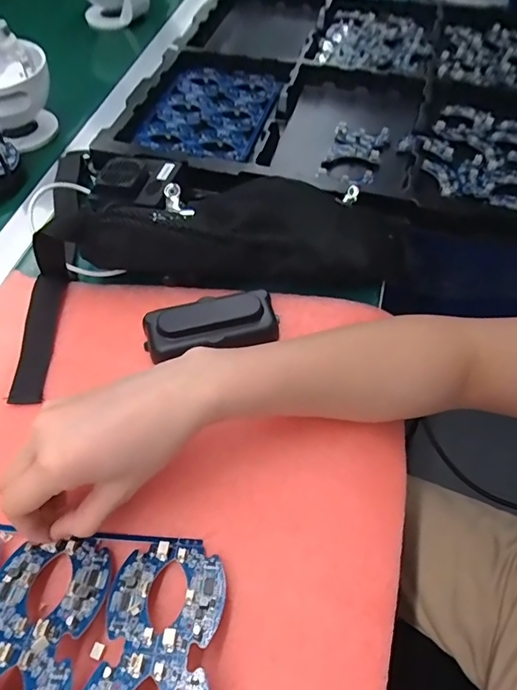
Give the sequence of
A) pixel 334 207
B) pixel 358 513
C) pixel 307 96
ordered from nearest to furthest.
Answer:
pixel 358 513 < pixel 334 207 < pixel 307 96

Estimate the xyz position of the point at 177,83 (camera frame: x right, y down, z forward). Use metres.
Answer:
(-0.110, -0.346, 0.649)

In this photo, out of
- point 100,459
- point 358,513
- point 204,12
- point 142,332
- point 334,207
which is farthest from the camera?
point 204,12

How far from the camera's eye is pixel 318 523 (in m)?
0.285

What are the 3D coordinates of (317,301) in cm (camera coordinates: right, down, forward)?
(5.2, -3.5, 39.8)

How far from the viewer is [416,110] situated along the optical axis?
22.55 inches

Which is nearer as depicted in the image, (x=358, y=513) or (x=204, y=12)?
(x=358, y=513)

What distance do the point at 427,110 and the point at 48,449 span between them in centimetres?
57.6

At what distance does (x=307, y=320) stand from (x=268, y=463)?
138 mm

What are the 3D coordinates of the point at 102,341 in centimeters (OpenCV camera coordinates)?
(-13.2, -0.1, 37.9)

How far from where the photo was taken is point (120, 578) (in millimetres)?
253

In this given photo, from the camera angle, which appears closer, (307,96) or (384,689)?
(384,689)

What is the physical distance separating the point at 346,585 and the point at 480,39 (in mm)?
809

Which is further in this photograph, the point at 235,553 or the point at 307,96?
the point at 307,96

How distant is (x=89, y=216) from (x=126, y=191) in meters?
0.091

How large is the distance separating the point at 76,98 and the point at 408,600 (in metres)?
0.984

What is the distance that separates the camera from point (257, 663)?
0.780ft

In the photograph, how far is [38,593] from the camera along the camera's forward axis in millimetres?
255

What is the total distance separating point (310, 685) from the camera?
23.2 centimetres

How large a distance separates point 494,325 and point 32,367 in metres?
0.356

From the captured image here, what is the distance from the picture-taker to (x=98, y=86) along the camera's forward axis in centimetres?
85.2

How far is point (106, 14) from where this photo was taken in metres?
0.782

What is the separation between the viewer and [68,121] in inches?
35.72
